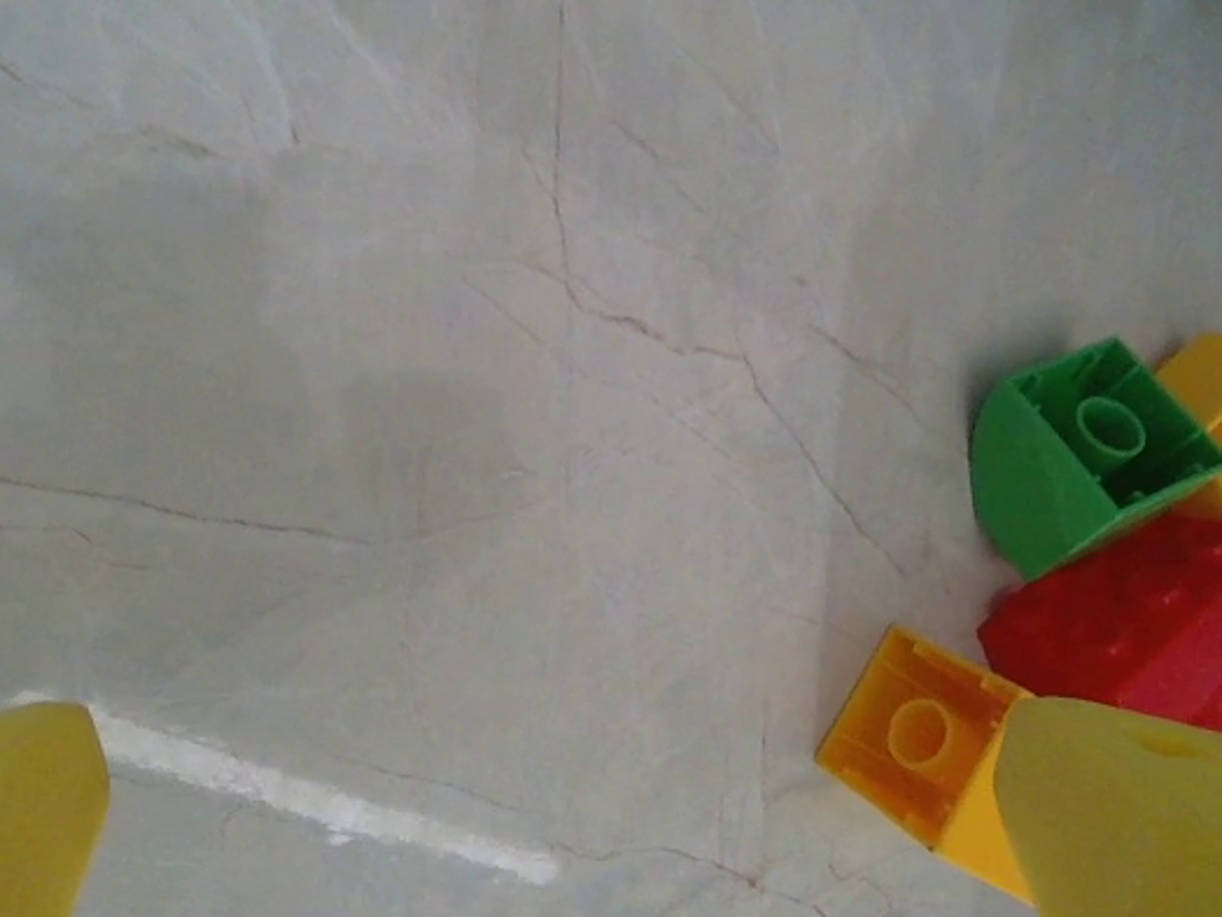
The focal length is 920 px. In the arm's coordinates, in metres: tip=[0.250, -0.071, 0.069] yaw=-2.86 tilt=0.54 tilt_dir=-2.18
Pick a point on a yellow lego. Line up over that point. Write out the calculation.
Yellow lego: at (915, 738)
Going straight down, the gripper lands at: (401, 593)
Gap right in the image ≈ 0.091 m
Gap up in the image ≈ -0.037 m
Image right, in the arm's axes = (cos(yaw), sin(yaw)) = (cos(-2.86), sin(-2.86)) = (-0.961, -0.278)
Image up, in the arm's axes = (-sin(yaw), cos(yaw)) = (0.278, -0.961)
Move = gap right × image right + gap up × image up = 0.091 × (-0.961, -0.278) + (-0.037) × (0.278, -0.961) = (-0.098, 0.010) m
Goal = tip + move = (0.250, -0.071) + (-0.098, 0.010) = (0.152, -0.061) m
Distance to move = √((-0.098)² + 0.010²) = 0.099 m
Lined up before moving (within 0.02 m)? 0.099 ≥ 0.02, so no
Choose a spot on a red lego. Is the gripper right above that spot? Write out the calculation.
Red lego: at (1143, 624)
Going straight down, the gripper lands at: (401, 593)
Gap right in the image ≈ 0.135 m
Gap up in the image ≈ -0.017 m
Image right, in the arm's axes = (cos(yaw), sin(yaw)) = (cos(-2.86), sin(-2.86)) = (-0.961, -0.278)
Image up, in the arm's axes = (-sin(yaw), cos(yaw)) = (0.278, -0.961)
Move = gap right × image right + gap up × image up = 0.135 × (-0.961, -0.278) + (-0.017) × (0.278, -0.961) = (-0.134, -0.021) m
Goal = tip + move = (0.250, -0.071) + (-0.134, -0.021) = (0.116, -0.092) m
Distance to move = √((-0.134)² + (-0.021)²) = 0.136 m
Lined up (within 0.02 m)? 0.136 ≥ 0.02, so no
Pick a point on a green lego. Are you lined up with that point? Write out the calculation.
Green lego: at (1085, 446)
Going straight down, the gripper lands at: (401, 593)
Gap right in the image ≈ 0.122 m
Gap up in the image ≈ 0.017 m
Image right, in the arm's axes = (cos(yaw), sin(yaw)) = (cos(-2.86), sin(-2.86)) = (-0.961, -0.278)
Image up, in the arm's axes = (-sin(yaw), cos(yaw)) = (0.278, -0.961)
Move = gap right × image right + gap up × image up = 0.122 × (-0.961, -0.278) + 0.017 × (0.278, -0.961) = (-0.113, -0.050) m
Goal = tip + move = (0.250, -0.071) + (-0.113, -0.050) = (0.137, -0.121) m
Distance to move = √((-0.113)² + (-0.050)²) = 0.124 m
Lined up (within 0.02 m)? 0.124 ≥ 0.02, so no
